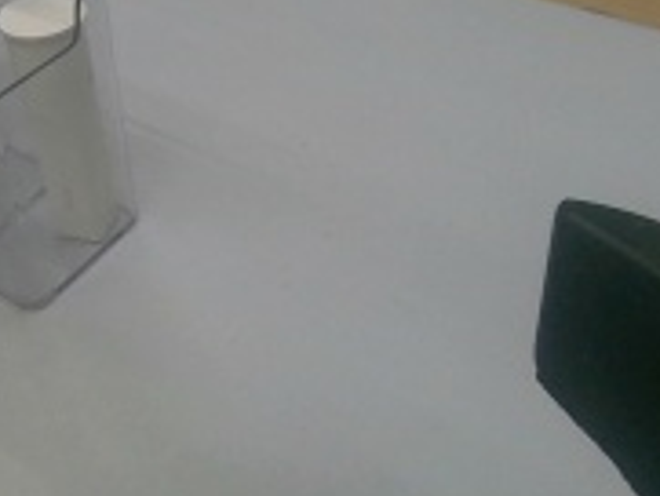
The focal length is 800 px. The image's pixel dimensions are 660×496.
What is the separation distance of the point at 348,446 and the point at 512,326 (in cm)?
7.1

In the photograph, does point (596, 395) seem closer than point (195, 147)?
Yes

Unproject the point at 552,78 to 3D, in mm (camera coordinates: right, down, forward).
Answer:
(96, -76, 373)

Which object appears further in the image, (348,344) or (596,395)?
(348,344)

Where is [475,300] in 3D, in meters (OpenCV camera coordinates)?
(0.047, 0.017, 0.280)

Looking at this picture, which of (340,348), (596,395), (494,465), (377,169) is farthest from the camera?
(377,169)

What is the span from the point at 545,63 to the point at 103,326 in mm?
237

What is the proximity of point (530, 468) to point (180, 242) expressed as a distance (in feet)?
0.444

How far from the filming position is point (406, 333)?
0.880ft

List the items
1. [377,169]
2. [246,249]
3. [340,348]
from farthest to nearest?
1. [377,169]
2. [246,249]
3. [340,348]

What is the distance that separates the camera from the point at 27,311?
261 mm

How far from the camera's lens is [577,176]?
0.327 meters

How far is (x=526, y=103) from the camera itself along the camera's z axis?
0.359 m

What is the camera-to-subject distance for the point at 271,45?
383 millimetres

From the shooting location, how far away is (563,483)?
236 millimetres

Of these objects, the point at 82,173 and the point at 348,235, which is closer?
the point at 82,173

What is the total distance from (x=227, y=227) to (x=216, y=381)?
0.068m

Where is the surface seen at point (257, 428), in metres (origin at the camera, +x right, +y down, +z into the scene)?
(-0.022, 0.053, 0.239)

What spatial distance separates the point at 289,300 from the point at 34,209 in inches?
3.58

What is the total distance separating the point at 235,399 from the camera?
244 millimetres

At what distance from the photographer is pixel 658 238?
92 millimetres

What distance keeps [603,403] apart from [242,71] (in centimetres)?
29.8

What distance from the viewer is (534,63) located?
38.0 cm
